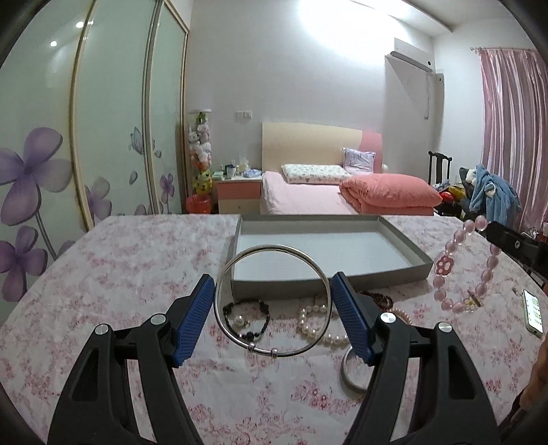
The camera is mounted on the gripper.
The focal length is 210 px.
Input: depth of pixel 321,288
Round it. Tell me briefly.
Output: About 0.3 metres.
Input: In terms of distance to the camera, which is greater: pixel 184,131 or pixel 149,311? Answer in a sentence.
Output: Pixel 184,131, it's more distant.
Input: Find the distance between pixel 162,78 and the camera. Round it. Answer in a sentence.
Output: I'd estimate 1.3 metres.
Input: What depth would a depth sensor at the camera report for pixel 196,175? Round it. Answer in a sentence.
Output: I'd estimate 2.2 metres.
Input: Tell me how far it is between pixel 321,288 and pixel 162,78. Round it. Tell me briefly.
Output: Straight line: 2.0 metres.
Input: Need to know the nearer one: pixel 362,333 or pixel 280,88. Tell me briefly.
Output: Pixel 362,333, I think.
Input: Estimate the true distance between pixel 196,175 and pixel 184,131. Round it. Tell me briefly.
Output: Around 0.5 metres, point to point.
